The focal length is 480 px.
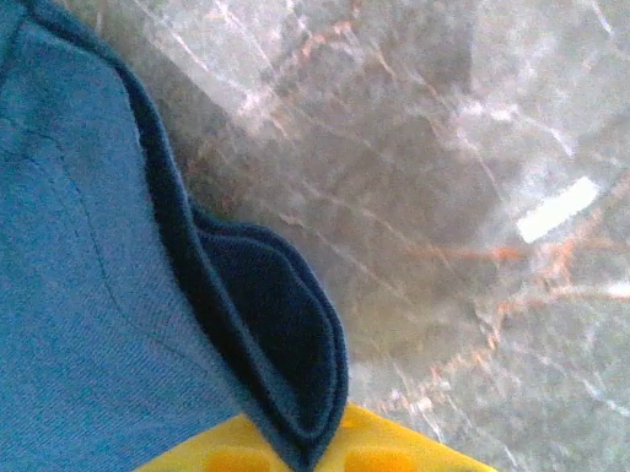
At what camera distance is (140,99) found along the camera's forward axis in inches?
3.39

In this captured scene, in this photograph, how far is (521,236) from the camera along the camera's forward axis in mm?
88

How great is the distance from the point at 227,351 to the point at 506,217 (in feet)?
0.191

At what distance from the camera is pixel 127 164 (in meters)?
0.088

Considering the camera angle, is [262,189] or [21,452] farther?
[21,452]

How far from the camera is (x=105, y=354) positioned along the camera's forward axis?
0.102 m

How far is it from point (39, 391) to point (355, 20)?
0.104 metres

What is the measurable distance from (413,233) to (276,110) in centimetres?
3.4

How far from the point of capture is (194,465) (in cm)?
6.7

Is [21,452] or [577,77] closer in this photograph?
[577,77]

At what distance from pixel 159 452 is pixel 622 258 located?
0.104 m

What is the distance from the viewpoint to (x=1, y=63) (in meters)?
0.087

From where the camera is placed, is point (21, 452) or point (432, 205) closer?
point (432, 205)

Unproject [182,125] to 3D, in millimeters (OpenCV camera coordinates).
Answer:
(-24, -20, 88)

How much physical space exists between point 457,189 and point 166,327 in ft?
0.204

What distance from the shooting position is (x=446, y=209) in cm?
8.8

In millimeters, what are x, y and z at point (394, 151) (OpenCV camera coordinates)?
(14, -15, 85)

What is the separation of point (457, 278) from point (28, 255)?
0.286 ft

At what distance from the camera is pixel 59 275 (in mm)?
98

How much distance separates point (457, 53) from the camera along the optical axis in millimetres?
78

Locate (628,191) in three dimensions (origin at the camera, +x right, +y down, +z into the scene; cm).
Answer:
(5.4, -0.8, 8.2)
